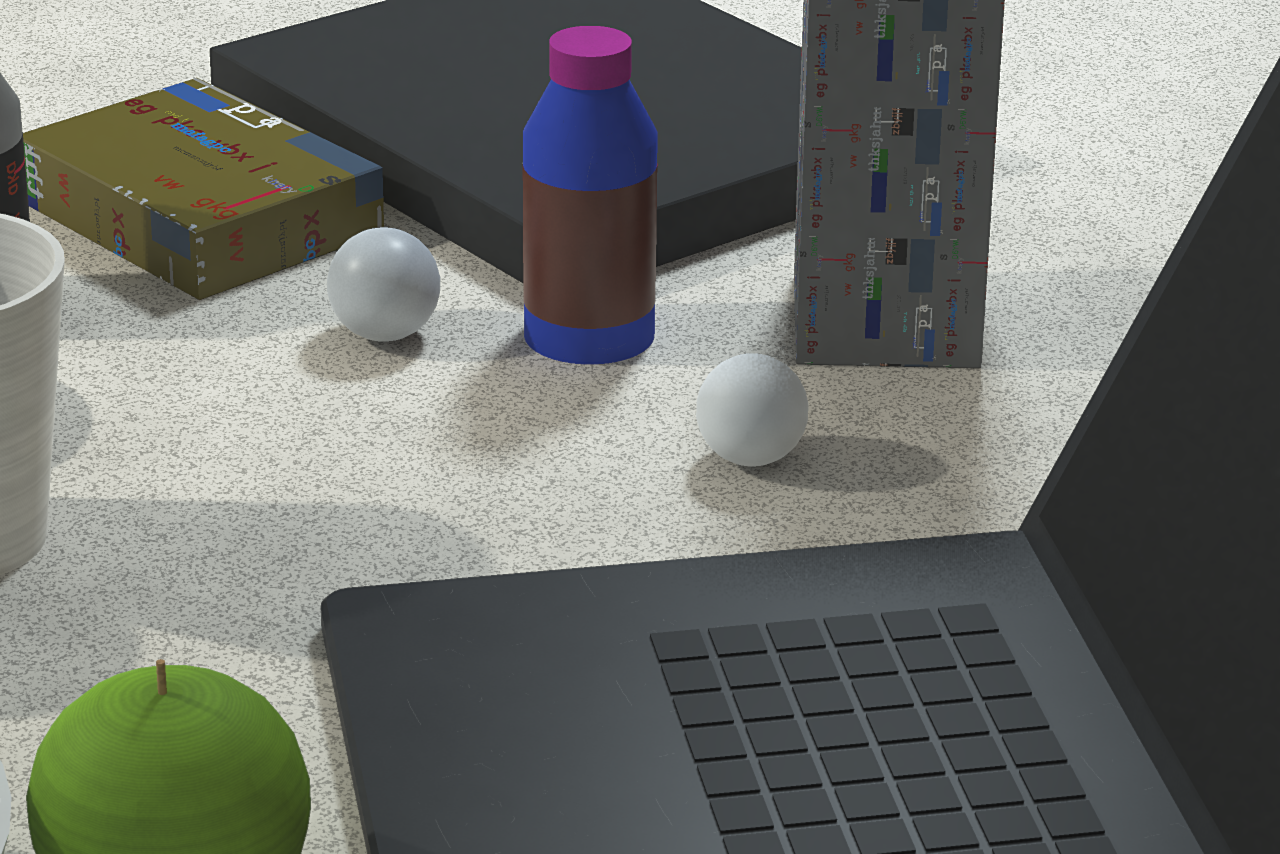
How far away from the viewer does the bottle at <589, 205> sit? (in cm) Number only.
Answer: 128
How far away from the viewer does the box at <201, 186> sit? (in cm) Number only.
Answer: 138
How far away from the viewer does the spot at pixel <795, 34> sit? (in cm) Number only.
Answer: 161
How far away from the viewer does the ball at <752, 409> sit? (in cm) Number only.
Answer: 122
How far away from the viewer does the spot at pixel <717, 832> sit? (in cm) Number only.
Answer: 103
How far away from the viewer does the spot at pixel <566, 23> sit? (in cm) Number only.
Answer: 155
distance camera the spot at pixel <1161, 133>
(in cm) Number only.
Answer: 151
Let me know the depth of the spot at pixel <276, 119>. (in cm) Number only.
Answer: 144
